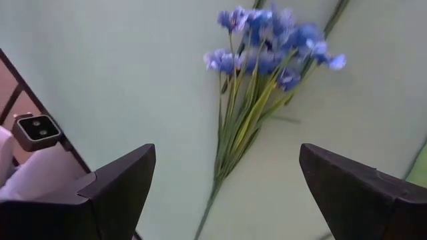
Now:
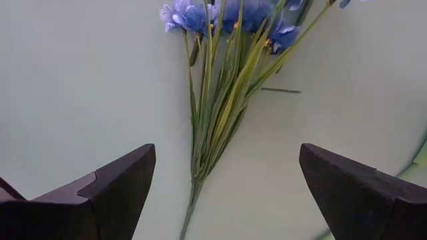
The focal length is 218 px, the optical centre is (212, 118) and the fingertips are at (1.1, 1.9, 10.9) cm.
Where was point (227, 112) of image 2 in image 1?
[244, 131]
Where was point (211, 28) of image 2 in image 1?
[236, 72]
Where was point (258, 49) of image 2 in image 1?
[268, 89]
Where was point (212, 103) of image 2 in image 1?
[234, 122]
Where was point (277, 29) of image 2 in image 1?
[281, 77]
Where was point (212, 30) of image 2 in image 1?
[237, 73]
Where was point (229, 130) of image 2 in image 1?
[244, 144]
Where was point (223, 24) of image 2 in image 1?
[245, 70]
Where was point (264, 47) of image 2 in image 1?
[274, 87]
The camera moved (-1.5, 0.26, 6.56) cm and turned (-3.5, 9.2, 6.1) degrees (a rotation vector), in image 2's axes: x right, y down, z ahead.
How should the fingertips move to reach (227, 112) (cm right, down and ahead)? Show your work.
Same point in image 1: (244, 131)
Lens distortion: small
Corrected for the turn = (244, 131) rotated by (3.5, -9.2, -6.1) degrees = (209, 116)
Parallax in x = 209 − 227 = -18 px
Pixels from centre = 209 − 212 = -3 px
Depth = (focal length × move right − pixels from centre × move ahead) ÷ parallax = (218 × (-1.5) − (-3) × 6.56) ÷ (-18) = (-327 − (-19.68)) ÷ (-18) = -307.32 ÷ (-18) = 17.1 cm
Right of the camera = (x − centre x) × depth ÷ focal length = (227 − 212) × 17.1 ÷ 218 = 1.2 cm
Down from the camera = (y − centre y) × depth ÷ focal length = (112 − 118) × 17.1 ÷ 218 = -0.5 cm
Offset = (right, down, depth) − fingertips = (1.2, -0.5, 17.1) − (1.1, 1.9, 10.9) = (0.1, -2.4, 6.2) cm
If I closed now, would that point be between the fingertips? no
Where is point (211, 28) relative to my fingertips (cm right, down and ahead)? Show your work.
Same point in image 1: (236, 72)
Lens distortion: small
Corrected for the turn = (236, 72) rotated by (3.5, -9.2, -6.1) degrees = (195, 58)
Parallax in y = 58 − 28 = 30 px
Pixels from centre = 58 − 118 = -60 px
Depth = (focal length × move down − pixels from centre × move ahead) ÷ parallax = (218 × 0.26 − (-60) × 6.56) ÷ 30 = (56.68 − (-393.6)) ÷ 30 = 450.28 ÷ 30 = 15.0 cm
Right of the camera = (x − centre x) × depth ÷ focal length = (211 − 212) × 15.0 ÷ 218 = -0.1 cm
Down from the camera = (y − centre y) × depth ÷ focal length = (28 − 118) × 15.0 ÷ 218 = -6.2 cm
Offset = (right, down, depth) − fingertips = (-0.1, -6.2, 15.0) − (1.1, 1.9, 10.9) = (-1.2, -8.1, 4.1) cm
If I closed now, would that point be between the fingertips? no
